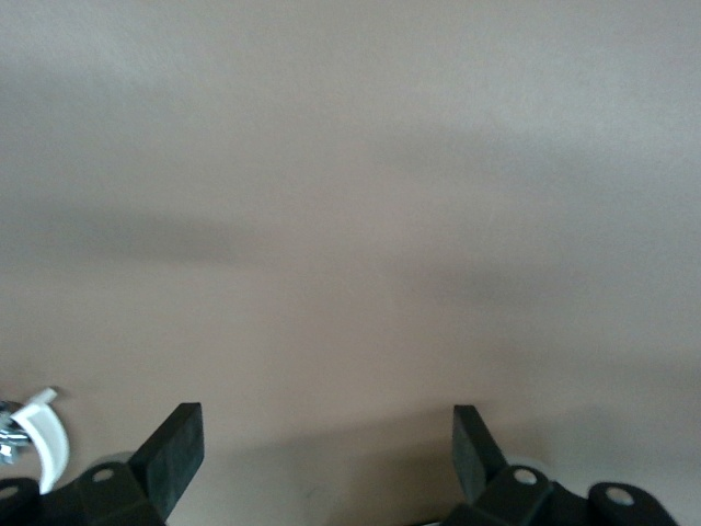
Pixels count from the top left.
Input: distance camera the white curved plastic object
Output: Approximately 373 mm.
